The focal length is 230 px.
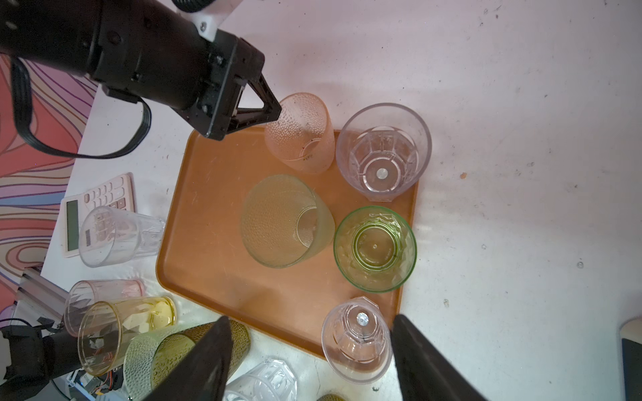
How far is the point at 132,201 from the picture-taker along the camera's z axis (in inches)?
17.35

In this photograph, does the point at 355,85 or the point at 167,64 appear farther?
the point at 355,85

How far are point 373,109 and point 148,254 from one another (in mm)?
405

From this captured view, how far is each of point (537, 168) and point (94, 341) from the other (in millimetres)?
573

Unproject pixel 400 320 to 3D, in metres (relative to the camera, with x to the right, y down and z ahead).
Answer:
(0.036, 0.044, 0.086)

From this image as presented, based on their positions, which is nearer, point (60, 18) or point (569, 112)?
point (60, 18)

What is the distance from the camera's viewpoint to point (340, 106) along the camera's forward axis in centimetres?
32.7

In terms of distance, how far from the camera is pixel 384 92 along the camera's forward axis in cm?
30.9

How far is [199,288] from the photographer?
35.5cm

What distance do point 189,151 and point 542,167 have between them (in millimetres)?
492

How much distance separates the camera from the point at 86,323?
0.303m

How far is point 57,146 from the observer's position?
1.817 ft

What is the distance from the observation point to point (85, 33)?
0.112 metres

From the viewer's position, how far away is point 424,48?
0.985 feet

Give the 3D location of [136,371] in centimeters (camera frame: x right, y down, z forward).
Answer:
(-21.3, 20.1, 27.9)

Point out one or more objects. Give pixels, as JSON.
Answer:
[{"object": "small clear glass", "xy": [358, 337]}, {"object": "green glass", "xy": [375, 248]}, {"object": "tall pale glass", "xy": [284, 222]}]

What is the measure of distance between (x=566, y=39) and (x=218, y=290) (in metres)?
0.524

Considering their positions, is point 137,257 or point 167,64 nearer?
point 167,64
